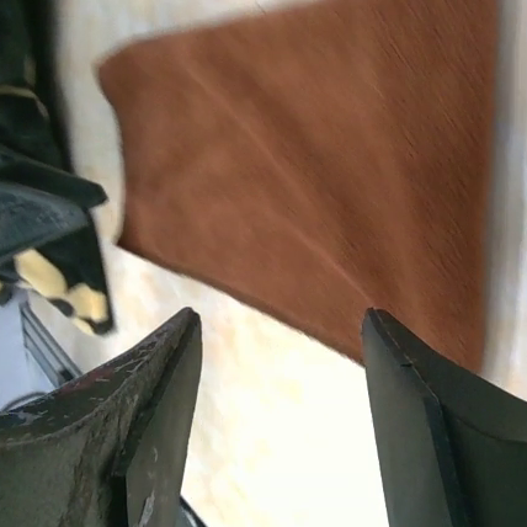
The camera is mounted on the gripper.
(1) Along the direction of approach, how far does the cloth at (304, 112) lie ahead of the tips (cm)? Number only.
Solution: 11.5
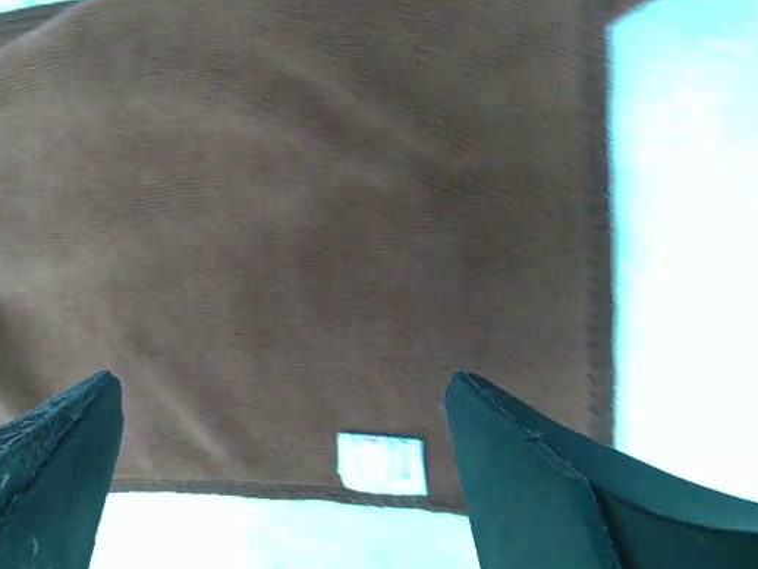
(2) Along the direction of approach, how far does the cloth at (229, 181) lie ahead of the tips (cm)? Number only.
Solution: 6.6
